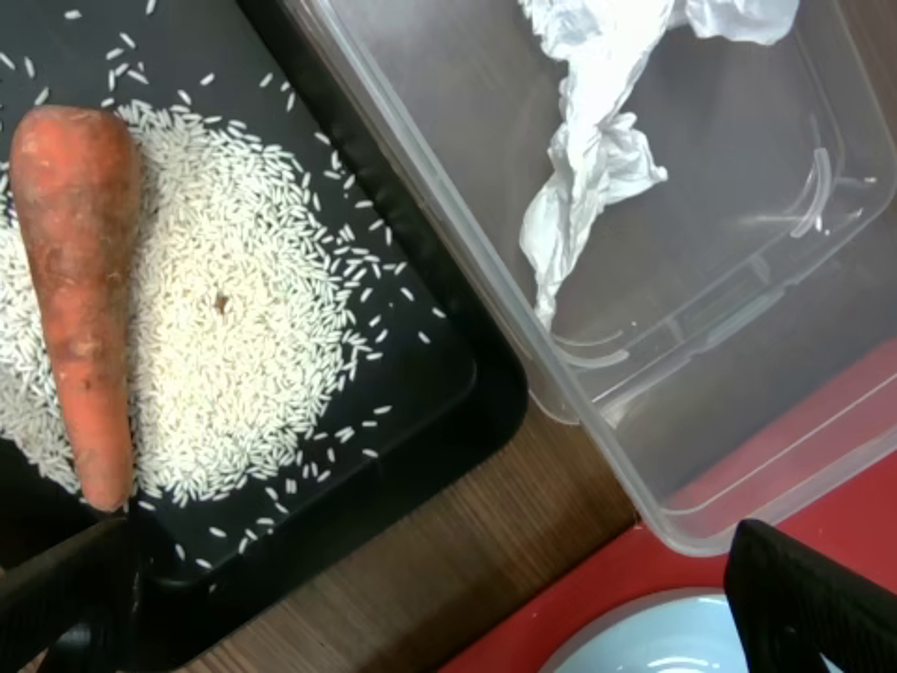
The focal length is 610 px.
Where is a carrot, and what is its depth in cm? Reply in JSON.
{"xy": [73, 156], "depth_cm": 18.4}
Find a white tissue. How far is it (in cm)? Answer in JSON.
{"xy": [600, 34], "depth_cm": 20.3}
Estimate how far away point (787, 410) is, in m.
0.286
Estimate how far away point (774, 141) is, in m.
0.256
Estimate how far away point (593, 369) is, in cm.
26.2
